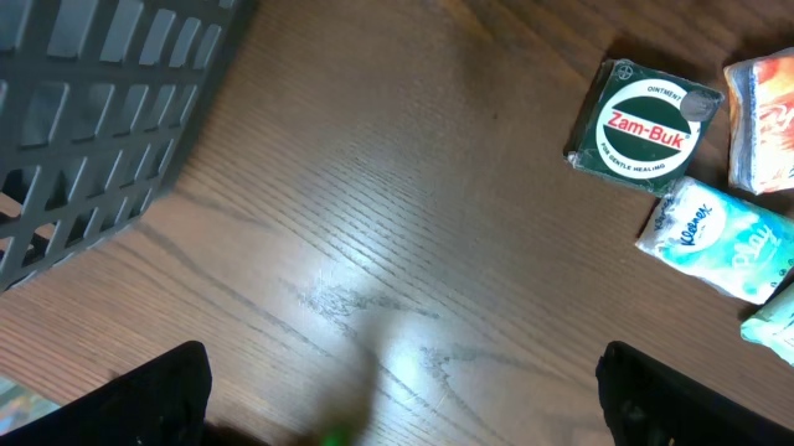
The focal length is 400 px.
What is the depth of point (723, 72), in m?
0.236
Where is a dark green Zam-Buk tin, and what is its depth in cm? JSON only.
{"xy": [643, 122], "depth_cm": 22.7}
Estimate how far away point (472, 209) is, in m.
0.279
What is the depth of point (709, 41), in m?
0.234
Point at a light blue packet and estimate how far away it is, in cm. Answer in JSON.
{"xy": [717, 237], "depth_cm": 23.3}
